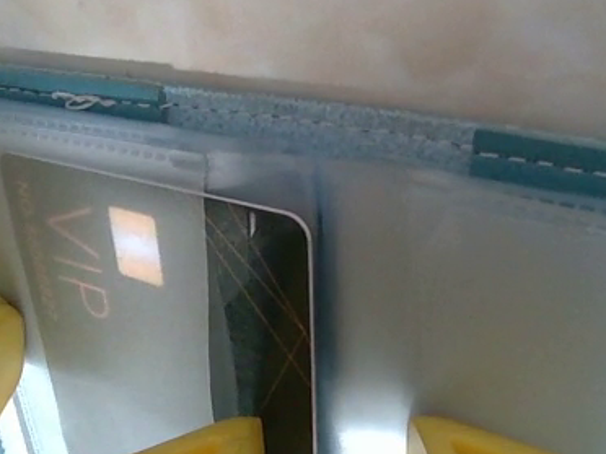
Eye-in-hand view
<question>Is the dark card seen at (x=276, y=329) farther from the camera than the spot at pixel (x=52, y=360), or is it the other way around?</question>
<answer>the spot at pixel (x=52, y=360)</answer>
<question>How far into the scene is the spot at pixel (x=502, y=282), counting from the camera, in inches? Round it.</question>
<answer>3 in</answer>
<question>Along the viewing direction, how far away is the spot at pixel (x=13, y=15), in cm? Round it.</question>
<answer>10 cm</answer>
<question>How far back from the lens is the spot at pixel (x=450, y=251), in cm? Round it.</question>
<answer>8 cm</answer>
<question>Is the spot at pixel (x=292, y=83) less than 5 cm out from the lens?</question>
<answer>nope</answer>
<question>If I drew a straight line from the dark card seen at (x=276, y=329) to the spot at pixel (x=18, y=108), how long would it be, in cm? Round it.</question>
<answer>5 cm</answer>
